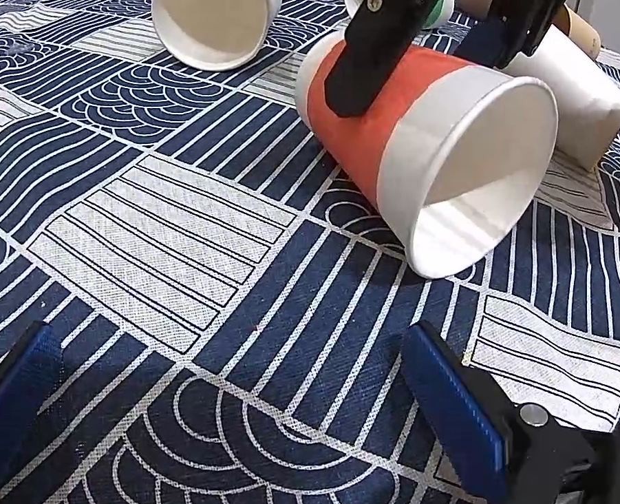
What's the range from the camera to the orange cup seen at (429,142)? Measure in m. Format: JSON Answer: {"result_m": 0.107}
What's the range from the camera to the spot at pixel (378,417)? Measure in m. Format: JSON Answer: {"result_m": 0.113}
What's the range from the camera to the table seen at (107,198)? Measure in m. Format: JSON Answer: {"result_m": 0.151}
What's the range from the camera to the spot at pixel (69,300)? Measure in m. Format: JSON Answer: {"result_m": 0.119}
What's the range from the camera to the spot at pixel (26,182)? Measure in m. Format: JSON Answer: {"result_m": 0.148}
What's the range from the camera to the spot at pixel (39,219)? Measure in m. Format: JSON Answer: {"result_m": 0.137}
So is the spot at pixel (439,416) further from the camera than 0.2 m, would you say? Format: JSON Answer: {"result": false}
